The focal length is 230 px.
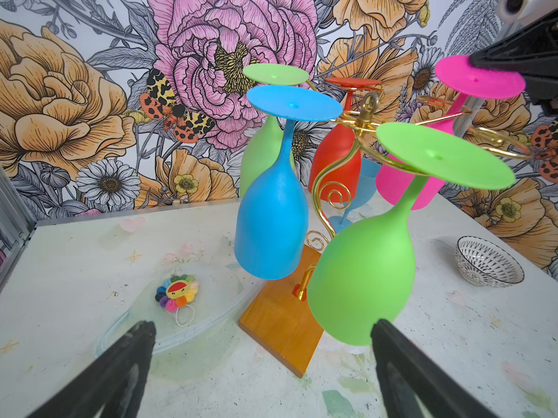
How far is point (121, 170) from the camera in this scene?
20.20 inches

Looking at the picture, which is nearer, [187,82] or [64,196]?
[187,82]

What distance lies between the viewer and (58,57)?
1.200 ft

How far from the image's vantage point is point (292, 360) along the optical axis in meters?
0.35

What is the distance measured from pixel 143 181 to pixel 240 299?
0.35 metres

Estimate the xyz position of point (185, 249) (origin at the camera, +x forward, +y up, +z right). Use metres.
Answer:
(0.491, -0.081, -0.202)

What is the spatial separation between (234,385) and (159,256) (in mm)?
267

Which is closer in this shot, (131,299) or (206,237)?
(131,299)

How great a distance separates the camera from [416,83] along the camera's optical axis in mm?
661

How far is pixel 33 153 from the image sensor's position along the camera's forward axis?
43.1 cm

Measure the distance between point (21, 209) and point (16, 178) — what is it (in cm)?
6.9

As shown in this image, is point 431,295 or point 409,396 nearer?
point 409,396

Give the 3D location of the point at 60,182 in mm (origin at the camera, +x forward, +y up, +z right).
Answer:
(481, 54, -478)

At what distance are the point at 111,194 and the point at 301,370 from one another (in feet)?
1.76

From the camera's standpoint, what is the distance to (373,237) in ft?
0.61

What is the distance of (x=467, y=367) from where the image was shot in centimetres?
41.0

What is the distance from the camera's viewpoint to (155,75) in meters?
0.43

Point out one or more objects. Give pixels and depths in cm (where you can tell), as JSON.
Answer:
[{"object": "clear dish", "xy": [210, 301]}, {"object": "plush flower", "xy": [178, 291], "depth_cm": 40.0}]
